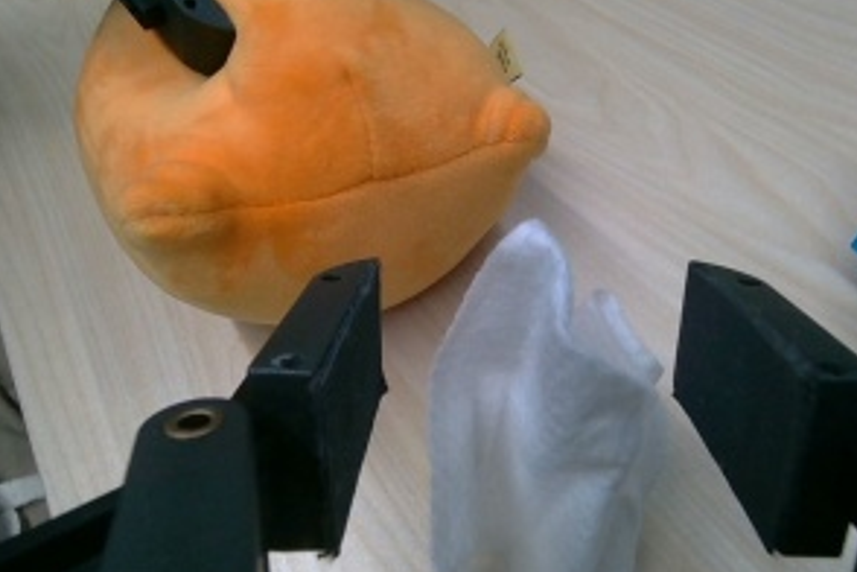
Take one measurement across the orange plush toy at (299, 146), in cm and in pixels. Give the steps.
Physical span ≈ 12.1 cm
Edge pixels: (104, 23), (466, 252)
Span in the image = √((466 − 104)² + (252 − 23)²) = 428 px
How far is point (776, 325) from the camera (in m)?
0.080
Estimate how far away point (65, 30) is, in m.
0.369
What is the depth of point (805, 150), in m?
0.234
